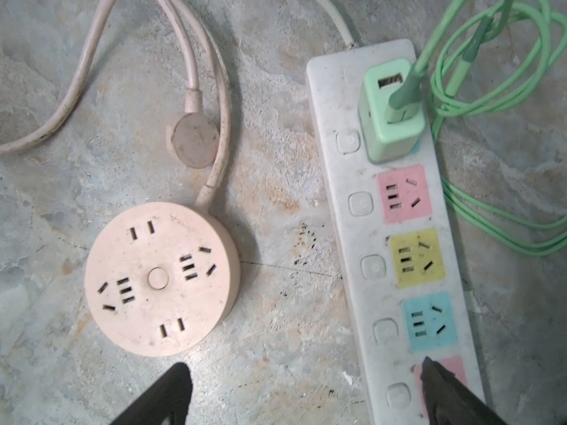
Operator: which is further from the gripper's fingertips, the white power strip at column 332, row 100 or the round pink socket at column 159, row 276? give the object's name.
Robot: white power strip
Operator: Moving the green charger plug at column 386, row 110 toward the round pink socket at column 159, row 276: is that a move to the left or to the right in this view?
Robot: left
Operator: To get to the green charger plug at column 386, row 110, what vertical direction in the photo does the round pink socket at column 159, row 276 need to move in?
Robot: up
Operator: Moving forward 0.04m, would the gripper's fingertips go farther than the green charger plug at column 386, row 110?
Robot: No
